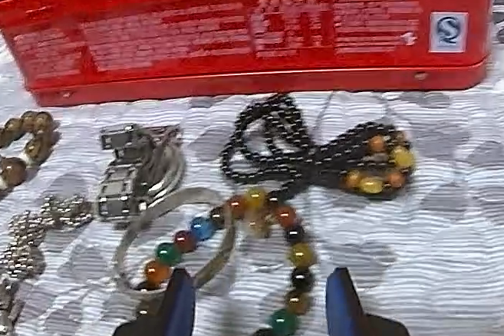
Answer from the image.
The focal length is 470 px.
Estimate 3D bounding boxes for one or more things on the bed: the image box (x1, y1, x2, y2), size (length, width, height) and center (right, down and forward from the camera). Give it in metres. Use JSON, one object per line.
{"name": "silver metal watch", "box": [96, 124, 186, 227], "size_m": [0.053, 0.025, 0.024], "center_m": [-0.044, -0.002, 0.184]}

